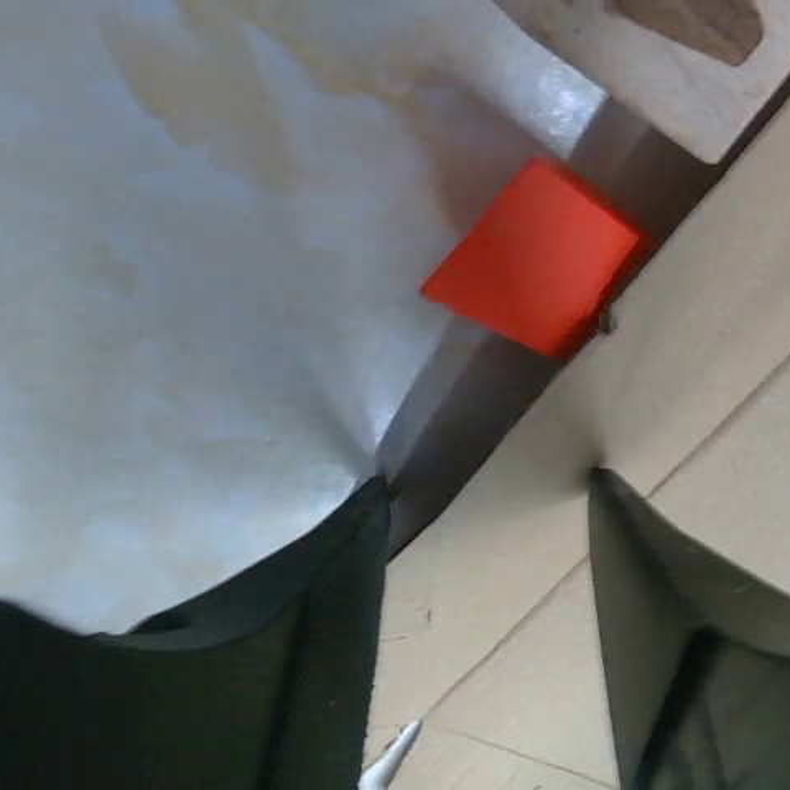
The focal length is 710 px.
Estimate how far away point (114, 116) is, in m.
0.09
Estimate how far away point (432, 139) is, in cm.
10.5
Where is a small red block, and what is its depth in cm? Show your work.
Pixel: (530, 254)
Edge pixels: (494, 331), (606, 197)
Size in the image = sqrt((606 - 494)^2 + (331 - 197)^2) = 175 px
Real size ≈ 2.9 cm
Distance = focal length * real size / size in the image = 710 * 2.9 / 175 = 11.8 cm
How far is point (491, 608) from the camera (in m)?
0.17
